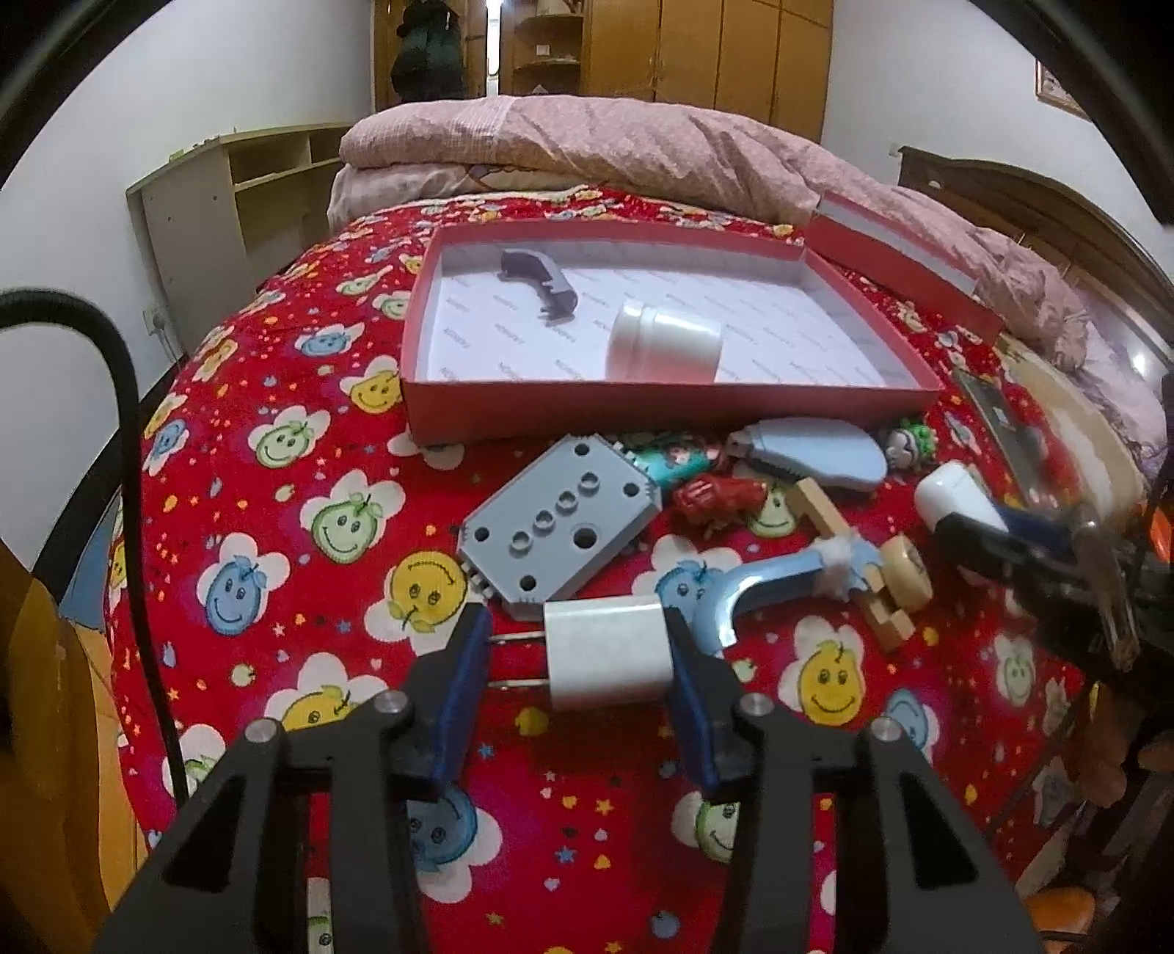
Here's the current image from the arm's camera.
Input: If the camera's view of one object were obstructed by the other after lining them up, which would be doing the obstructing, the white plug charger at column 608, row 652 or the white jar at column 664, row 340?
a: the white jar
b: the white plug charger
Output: b: the white plug charger
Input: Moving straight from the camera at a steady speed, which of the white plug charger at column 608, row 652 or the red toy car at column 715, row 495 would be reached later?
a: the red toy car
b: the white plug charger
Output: a: the red toy car
